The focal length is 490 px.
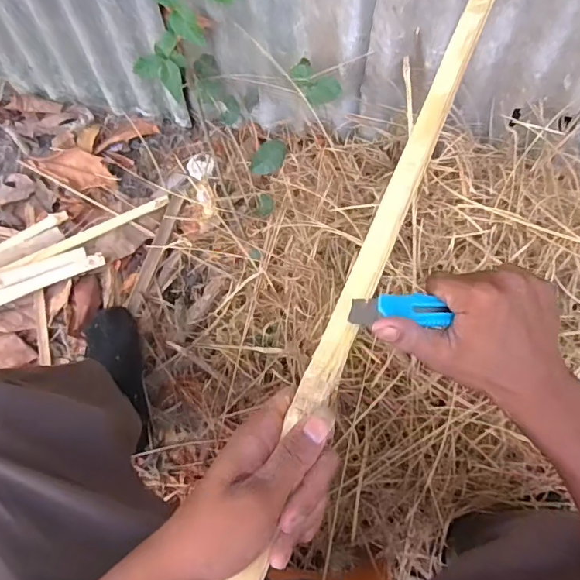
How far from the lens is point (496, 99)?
800 mm

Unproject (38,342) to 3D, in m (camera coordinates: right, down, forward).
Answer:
(-0.450, 0.091, 0.882)

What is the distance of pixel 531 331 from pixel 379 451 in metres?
0.43

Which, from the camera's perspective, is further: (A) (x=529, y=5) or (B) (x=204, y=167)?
(B) (x=204, y=167)

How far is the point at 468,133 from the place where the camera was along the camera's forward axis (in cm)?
78.1

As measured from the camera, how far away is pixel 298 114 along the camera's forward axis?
96.7 cm

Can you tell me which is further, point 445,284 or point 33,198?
point 33,198

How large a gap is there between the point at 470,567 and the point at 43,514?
41.8 centimetres

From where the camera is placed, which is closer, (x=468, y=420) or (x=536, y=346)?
(x=536, y=346)

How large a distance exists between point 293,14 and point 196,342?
1.914 feet

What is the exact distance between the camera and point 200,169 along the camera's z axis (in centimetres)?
96.0

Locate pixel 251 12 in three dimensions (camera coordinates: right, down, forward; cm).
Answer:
(-6.4, -46.2, 79.2)

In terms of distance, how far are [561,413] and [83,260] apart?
0.82 m

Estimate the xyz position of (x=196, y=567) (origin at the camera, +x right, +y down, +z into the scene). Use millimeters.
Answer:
(-50, 146, 267)

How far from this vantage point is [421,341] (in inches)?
12.48

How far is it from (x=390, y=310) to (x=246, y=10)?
682 millimetres

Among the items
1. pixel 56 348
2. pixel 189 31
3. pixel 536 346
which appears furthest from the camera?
pixel 56 348

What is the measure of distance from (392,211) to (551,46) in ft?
1.78

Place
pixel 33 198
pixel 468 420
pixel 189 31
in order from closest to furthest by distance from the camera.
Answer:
pixel 468 420, pixel 189 31, pixel 33 198

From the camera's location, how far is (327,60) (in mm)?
849

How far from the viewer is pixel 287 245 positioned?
0.82 meters

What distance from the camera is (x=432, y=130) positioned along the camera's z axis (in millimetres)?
361

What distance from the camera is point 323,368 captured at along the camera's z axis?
1.014ft
